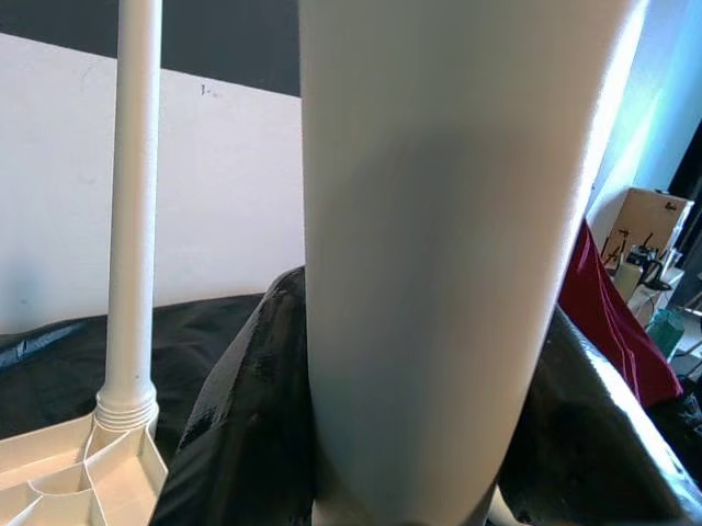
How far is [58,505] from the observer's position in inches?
13.55

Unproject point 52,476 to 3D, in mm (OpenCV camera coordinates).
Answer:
(-255, 180, 366)

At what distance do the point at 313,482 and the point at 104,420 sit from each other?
1.427 feet

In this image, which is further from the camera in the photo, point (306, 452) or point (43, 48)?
point (43, 48)

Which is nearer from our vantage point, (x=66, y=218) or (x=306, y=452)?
(x=306, y=452)

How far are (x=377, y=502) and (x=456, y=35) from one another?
0.060 metres

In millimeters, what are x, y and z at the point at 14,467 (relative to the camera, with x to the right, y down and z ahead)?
(-307, 185, 394)

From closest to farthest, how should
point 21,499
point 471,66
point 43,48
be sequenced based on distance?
1. point 471,66
2. point 21,499
3. point 43,48

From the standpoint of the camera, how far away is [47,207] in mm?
512

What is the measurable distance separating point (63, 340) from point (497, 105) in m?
0.658

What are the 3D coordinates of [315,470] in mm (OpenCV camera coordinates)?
(-6, 31, 66)

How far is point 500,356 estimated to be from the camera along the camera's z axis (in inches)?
2.17

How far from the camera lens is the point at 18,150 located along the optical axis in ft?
1.575

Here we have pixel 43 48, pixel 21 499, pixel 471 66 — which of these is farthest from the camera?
pixel 43 48

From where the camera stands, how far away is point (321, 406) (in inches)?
2.43

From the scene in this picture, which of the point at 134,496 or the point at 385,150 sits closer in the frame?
the point at 385,150

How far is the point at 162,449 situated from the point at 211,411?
454 mm

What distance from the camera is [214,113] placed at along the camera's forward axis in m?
0.633

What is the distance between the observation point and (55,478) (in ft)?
1.201

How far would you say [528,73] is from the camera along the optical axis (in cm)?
5.1

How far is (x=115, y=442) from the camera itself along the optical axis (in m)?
0.407

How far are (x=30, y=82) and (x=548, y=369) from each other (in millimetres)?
593
